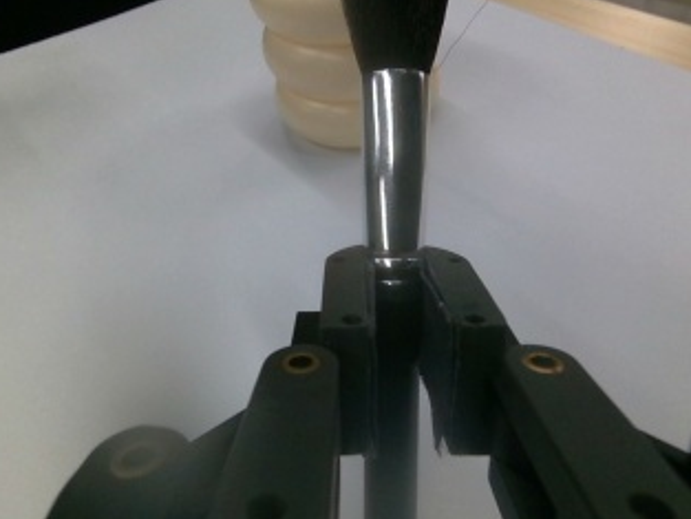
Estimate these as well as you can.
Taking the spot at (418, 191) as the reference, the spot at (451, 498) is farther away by eight centimetres.
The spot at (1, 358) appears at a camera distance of twenty-two centimetres.
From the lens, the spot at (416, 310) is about nine centimetres away.
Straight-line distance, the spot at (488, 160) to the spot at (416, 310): twenty centimetres.
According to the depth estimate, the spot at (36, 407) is twenty centimetres from the camera.
